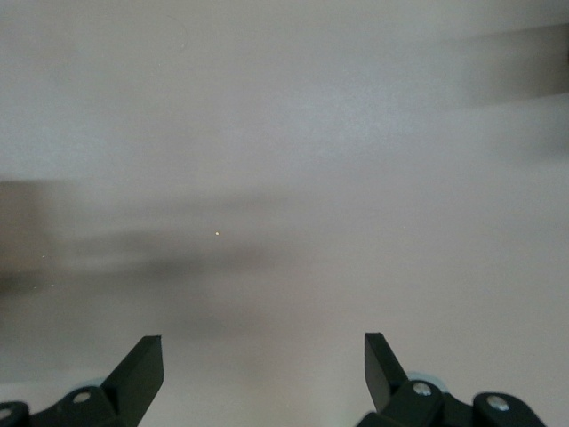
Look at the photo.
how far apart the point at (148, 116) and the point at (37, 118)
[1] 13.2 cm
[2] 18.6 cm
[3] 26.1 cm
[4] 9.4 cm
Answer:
2
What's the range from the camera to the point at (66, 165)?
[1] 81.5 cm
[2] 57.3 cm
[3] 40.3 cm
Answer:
2
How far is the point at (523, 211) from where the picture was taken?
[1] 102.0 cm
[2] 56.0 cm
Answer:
2
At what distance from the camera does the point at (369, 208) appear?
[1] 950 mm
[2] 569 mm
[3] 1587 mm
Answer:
2
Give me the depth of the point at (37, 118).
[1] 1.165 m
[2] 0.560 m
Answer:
2
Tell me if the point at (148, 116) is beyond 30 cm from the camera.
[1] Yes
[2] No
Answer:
1
